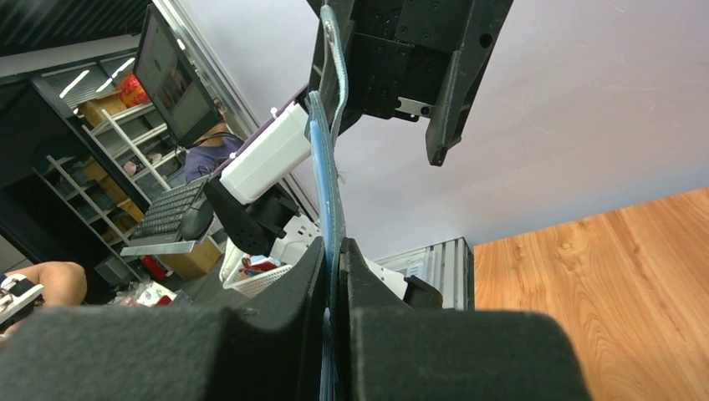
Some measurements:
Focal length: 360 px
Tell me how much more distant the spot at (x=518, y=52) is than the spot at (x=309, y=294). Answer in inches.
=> 19.8
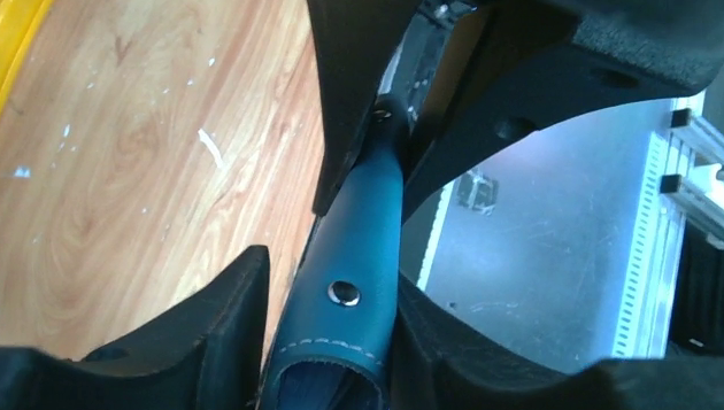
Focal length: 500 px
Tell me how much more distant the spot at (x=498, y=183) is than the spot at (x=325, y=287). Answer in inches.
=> 18.7
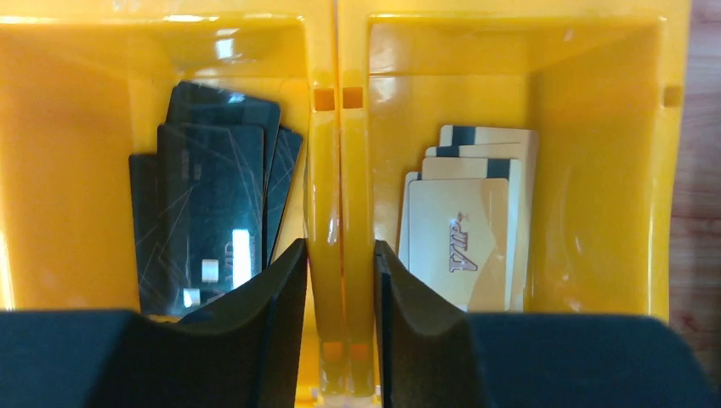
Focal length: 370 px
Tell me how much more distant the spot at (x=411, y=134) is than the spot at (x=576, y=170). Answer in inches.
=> 1.1
